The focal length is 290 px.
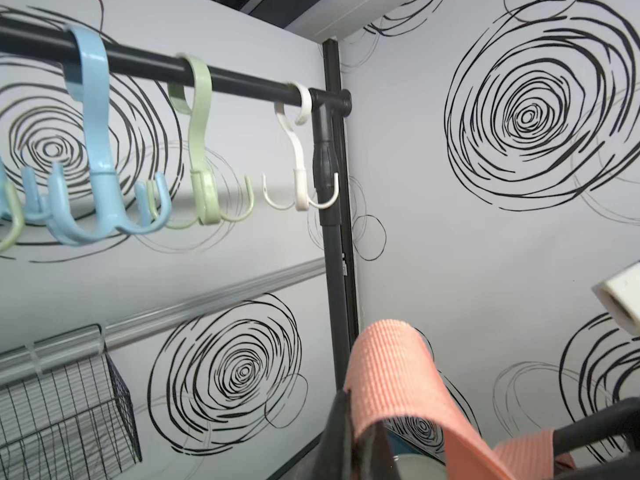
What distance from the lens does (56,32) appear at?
0.201m

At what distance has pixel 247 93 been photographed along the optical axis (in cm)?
28.3

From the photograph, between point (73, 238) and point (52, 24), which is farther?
point (52, 24)

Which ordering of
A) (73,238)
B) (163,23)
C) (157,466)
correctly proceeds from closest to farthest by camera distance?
1. (73,238)
2. (163,23)
3. (157,466)

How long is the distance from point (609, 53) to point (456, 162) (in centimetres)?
25.6

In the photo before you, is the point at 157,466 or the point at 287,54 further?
the point at 287,54

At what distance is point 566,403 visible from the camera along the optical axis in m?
0.464

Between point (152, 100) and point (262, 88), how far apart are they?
0.336m

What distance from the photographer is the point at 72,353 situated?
1.503 feet

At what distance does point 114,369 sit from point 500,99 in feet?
2.389

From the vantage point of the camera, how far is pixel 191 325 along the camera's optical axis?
0.598m

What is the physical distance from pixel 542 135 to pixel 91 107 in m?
0.563

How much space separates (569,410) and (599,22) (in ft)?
1.889

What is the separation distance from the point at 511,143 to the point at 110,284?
2.292ft

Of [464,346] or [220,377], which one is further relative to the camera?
[220,377]

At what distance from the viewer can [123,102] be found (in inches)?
19.75

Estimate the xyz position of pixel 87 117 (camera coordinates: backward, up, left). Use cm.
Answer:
(-21.0, 7.5, 14.9)

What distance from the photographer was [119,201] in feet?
0.748

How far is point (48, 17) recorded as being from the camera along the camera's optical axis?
1.454 ft

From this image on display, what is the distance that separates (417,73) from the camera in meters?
0.588

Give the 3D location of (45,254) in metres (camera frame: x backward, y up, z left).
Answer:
(-0.463, -0.017, 0.379)

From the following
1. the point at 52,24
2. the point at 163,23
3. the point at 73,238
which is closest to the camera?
the point at 73,238

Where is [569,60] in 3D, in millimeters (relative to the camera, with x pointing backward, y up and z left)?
(-393, 253, -376)
